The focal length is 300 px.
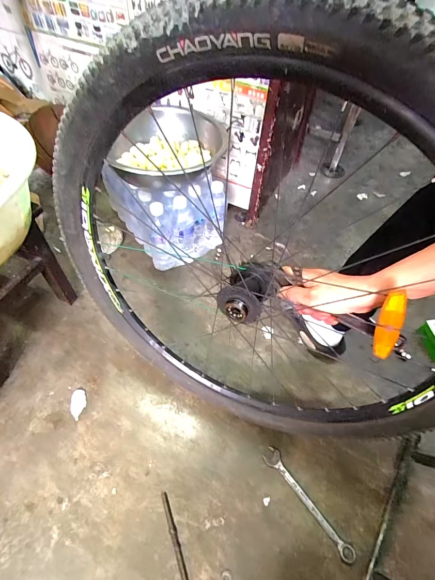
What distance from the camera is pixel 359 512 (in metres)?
0.564

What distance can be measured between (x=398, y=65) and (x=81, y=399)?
2.404 ft

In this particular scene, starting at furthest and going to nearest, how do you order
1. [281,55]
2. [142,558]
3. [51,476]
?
[51,476]
[142,558]
[281,55]

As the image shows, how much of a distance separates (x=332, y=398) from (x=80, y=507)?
55.6 centimetres

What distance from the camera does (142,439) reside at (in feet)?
2.057

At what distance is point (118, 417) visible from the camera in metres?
0.647

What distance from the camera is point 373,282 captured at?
0.396 metres

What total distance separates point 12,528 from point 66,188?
1.936ft

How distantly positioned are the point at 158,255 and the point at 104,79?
57.1 cm

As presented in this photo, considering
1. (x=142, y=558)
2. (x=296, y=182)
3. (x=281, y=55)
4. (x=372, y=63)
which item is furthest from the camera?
(x=296, y=182)

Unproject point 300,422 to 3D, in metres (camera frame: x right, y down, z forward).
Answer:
(0.155, 0.246, 0.562)

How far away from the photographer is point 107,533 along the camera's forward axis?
0.532m

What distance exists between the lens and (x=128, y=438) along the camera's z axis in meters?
0.625

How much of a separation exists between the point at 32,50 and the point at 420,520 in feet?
5.304

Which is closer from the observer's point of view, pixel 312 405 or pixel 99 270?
pixel 99 270

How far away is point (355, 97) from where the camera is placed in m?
0.245

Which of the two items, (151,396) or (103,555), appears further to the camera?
(151,396)

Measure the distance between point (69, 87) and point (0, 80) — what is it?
8.82 inches

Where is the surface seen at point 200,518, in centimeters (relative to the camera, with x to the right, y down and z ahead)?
(-3.1, 41.7, 55.2)

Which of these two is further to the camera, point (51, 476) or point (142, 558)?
point (51, 476)

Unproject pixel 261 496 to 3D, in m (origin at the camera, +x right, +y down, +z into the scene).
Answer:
(0.083, 0.390, 0.571)

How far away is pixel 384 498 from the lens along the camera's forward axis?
58.0 centimetres

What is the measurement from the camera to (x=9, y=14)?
3.032ft
